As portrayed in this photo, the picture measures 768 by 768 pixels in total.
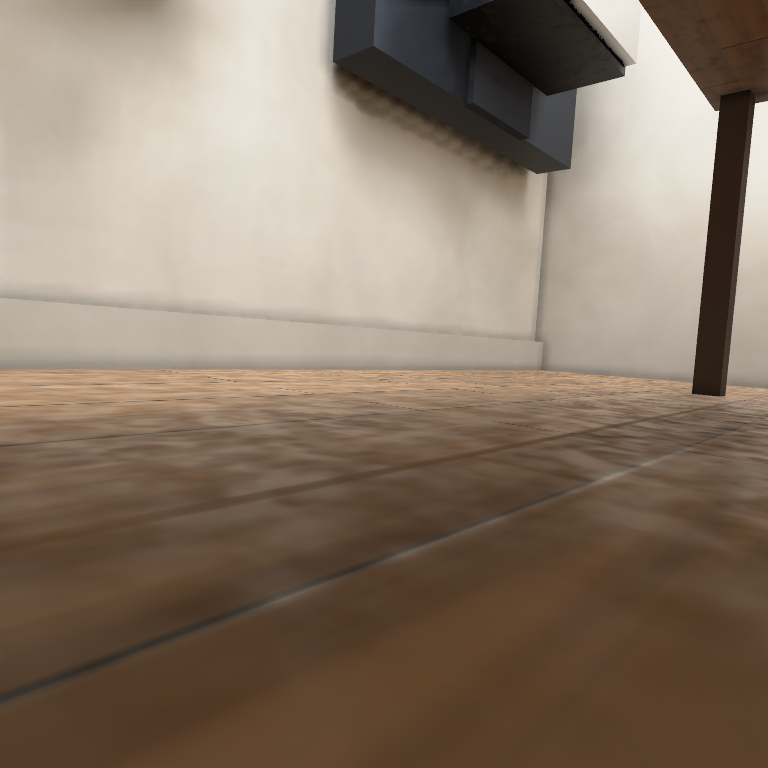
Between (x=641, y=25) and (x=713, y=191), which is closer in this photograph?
(x=713, y=191)

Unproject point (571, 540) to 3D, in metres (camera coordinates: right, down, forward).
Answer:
(0.084, 0.070, 0.259)

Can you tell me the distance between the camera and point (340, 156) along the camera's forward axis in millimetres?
1557

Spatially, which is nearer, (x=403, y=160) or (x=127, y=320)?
(x=127, y=320)

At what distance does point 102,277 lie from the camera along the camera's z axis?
112.5 cm

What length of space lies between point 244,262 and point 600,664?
131.8 centimetres

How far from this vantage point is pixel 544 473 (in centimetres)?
39.6

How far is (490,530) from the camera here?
26.6cm

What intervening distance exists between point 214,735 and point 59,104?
4.001 ft

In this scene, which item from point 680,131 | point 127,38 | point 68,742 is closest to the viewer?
point 68,742

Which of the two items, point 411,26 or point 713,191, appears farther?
point 411,26

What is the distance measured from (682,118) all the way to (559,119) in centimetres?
44.5

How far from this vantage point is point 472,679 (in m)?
0.15

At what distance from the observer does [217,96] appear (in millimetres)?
1271

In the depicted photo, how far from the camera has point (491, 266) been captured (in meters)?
2.17

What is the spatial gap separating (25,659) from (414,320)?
174.7cm

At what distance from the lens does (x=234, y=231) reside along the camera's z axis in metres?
1.33

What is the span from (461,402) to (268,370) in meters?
0.64

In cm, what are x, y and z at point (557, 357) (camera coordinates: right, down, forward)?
(73.0, -11.1, 242.1)

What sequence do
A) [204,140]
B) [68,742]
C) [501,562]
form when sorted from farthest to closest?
[204,140]
[501,562]
[68,742]

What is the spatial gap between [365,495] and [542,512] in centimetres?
9.4

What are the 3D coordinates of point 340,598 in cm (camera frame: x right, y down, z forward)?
(-1.4, 7.0, 18.8)

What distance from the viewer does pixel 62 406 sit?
0.58 meters
